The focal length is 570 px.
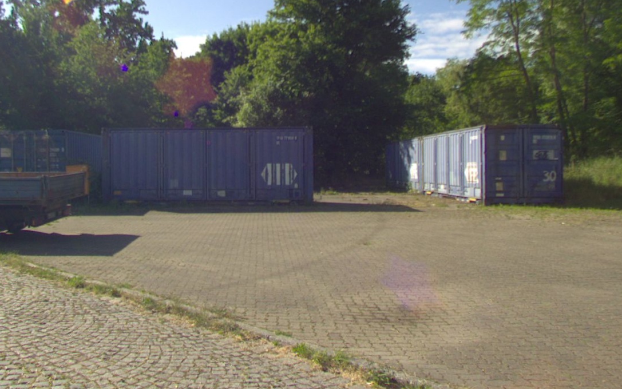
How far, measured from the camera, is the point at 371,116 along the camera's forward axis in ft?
118

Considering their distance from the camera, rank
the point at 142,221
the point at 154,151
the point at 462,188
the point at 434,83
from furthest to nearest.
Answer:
the point at 434,83, the point at 462,188, the point at 154,151, the point at 142,221

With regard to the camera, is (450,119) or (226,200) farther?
(450,119)

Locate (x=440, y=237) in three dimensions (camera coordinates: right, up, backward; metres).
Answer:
(2.49, -0.82, -11.87)

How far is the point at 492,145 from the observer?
19584 mm

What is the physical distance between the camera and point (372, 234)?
12.5 m

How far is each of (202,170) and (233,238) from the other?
743 centimetres

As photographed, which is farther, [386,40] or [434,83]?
[434,83]

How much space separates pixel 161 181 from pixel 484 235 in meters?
10.6

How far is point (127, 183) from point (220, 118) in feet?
69.5

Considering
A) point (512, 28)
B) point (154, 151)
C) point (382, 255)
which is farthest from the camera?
point (512, 28)

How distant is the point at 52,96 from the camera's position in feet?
124

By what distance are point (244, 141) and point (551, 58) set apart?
89.4ft

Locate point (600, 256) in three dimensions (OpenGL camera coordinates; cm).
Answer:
(456, -94, -1004)

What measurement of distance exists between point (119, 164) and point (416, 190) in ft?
47.5

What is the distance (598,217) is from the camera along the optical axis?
16093 millimetres

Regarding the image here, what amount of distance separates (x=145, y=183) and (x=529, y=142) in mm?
12642

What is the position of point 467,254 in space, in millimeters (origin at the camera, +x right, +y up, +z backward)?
(2534, -945, -10041)

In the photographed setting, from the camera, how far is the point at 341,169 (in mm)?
34884

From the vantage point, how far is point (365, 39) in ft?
107

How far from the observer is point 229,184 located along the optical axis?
18.9 metres

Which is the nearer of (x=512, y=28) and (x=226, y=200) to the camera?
(x=226, y=200)

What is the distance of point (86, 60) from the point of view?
39.4 meters
